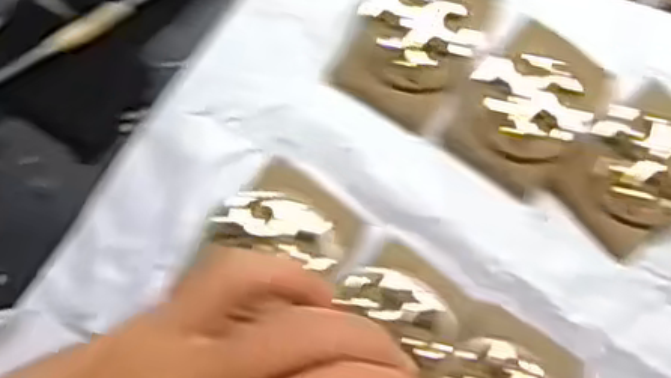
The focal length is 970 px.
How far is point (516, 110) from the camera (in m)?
0.343
